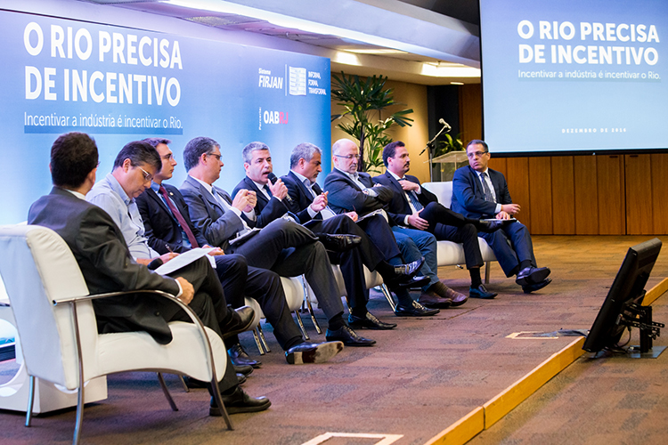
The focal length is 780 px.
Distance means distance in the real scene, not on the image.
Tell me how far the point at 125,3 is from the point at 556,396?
15.7 feet

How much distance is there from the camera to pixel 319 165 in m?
5.36

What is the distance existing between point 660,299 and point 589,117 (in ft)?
10.8

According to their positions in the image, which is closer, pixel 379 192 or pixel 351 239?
pixel 351 239

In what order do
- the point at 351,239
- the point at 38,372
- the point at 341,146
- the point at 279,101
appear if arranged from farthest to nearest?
the point at 279,101 → the point at 341,146 → the point at 351,239 → the point at 38,372

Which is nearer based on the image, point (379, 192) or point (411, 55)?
point (379, 192)

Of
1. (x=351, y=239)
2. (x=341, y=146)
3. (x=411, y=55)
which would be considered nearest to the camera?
(x=351, y=239)

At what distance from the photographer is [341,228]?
4.77 meters

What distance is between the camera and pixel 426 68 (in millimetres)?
13211

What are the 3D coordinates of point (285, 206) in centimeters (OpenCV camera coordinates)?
(-30, -10, 492)

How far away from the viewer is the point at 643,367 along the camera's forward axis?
386cm

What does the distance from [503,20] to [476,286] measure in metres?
3.74

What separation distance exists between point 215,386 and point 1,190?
242 cm

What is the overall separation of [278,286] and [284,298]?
0.24 ft

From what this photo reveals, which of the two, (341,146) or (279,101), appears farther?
(279,101)

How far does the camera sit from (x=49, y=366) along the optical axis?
267 centimetres

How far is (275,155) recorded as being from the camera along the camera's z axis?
7.15 meters

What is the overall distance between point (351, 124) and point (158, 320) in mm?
10166

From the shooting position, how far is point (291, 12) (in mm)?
7426

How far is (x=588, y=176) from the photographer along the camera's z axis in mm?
11469

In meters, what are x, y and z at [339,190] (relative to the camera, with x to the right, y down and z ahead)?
(0.04, -0.22, 5.41)

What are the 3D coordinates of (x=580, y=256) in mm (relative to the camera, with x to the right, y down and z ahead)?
(2761, 384, 8797)

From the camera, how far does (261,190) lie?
493cm
